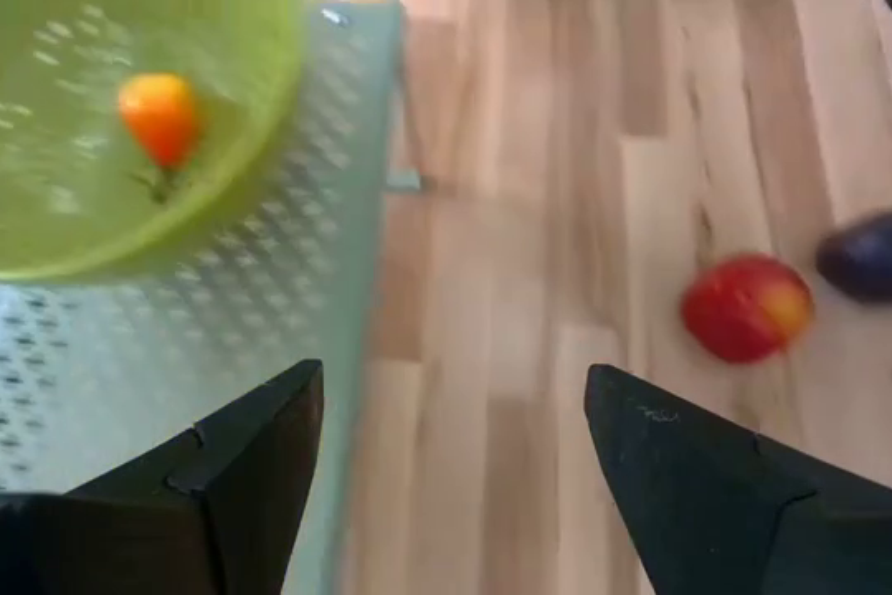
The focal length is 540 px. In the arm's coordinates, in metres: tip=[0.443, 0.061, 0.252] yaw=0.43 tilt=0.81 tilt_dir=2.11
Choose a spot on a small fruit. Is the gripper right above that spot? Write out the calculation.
Small fruit: pixel (745, 303)
Where the gripper would land: (473, 506)
Gap right in the image ≈ 0.151 m
Gap up in the image ≈ 0.091 m
Image right, in the arm's axes = (cos(yaw), sin(yaw)) = (cos(0.43), sin(0.43)) = (0.909, 0.417)
Image up, in the arm's axes = (-sin(yaw), cos(yaw)) = (-0.417, 0.909)
Move = gap right * image right + gap up * image up = 0.151 * (0.909, 0.417) + 0.091 * (-0.417, 0.909) = (0.099, 0.146) m
Target = tip + move = (0.443, 0.061) + (0.099, 0.146) = (0.542, 0.207) m
Length of the move = sqrt(0.099^2 + 0.146^2) = 0.176 m
Lined up (within 0.02 m)? 0.176 >= 0.02, so no
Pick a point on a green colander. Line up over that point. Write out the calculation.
Green colander: pixel (15, 174)
Where the gripper would land: (473, 506)
Gap right in the image ≈ -0.166 m
Gap up in the image ≈ 0.104 m
Image right, in the arm's axes = (cos(yaw), sin(yaw)) = (cos(0.43), sin(0.43)) = (0.909, 0.417)
Image up, in the arm's axes = (-sin(yaw), cos(yaw)) = (-0.417, 0.909)
Move = gap right * image right + gap up * image up = -0.166 * (0.909, 0.417) + 0.104 * (-0.417, 0.909) = (-0.194, 0.025) m
Target = tip + move = (0.443, 0.061) + (-0.194, 0.025) = (0.249, 0.086) m
Length of the move = sqrt((-0.194)^2 + 0.025^2) = 0.196 m
Lined up to begin with (within 0.02 m)? 0.196 >= 0.02, so no
